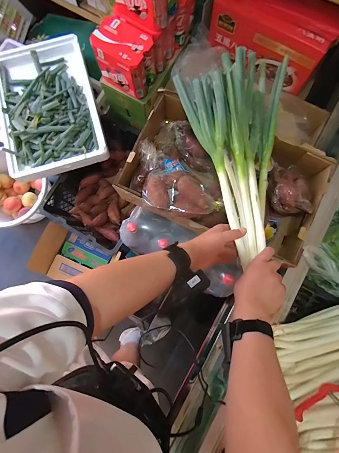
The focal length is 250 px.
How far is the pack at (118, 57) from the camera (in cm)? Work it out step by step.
Endpoints: (90, 36), (156, 75)
Actual size ≈ 24.6 cm
Size in the image = √((156 - 90)² + (75 - 36)²) = 77 px
Distance from the camera = focal length · actual size / size in the image = 250 · 24.6 / 77 = 79.9 cm
